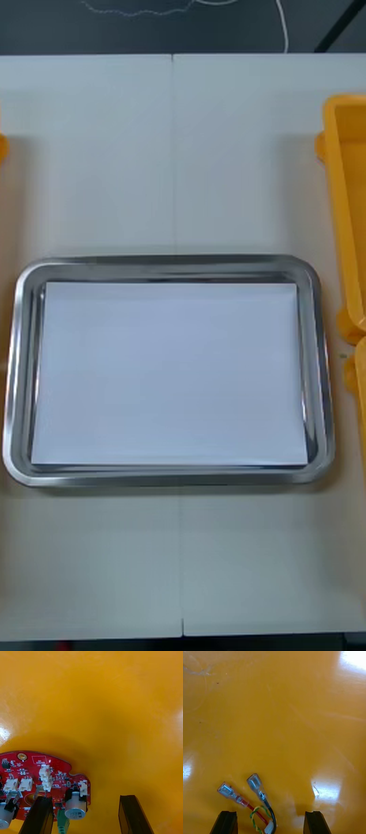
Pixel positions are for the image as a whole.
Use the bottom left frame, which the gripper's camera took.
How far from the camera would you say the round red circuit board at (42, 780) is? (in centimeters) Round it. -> About 10 cm from the camera.
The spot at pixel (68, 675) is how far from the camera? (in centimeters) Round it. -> Somewhere near 9 cm.
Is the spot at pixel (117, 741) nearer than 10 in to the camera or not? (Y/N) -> Y
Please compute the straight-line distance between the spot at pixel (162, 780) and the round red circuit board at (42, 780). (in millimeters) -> The distance is about 100 mm.
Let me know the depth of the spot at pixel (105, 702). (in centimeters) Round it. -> The camera is 10 cm from the spot at pixel (105, 702).
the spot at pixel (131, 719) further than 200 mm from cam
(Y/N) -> N
